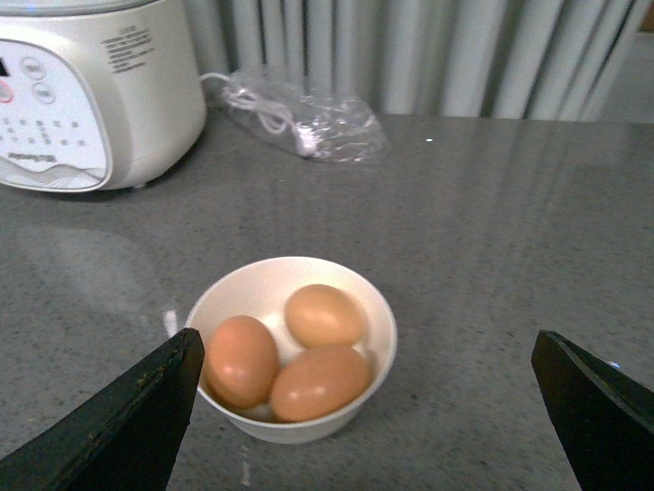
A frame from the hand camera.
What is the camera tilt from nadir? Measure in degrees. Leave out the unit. 51
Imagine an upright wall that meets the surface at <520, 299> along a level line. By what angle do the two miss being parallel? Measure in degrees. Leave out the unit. 90
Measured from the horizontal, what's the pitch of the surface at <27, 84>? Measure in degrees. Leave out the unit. 89
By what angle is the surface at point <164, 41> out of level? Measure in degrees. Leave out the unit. 88
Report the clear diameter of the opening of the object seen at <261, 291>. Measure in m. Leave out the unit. 0.11
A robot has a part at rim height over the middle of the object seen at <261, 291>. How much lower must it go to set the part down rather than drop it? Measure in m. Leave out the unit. 0.04
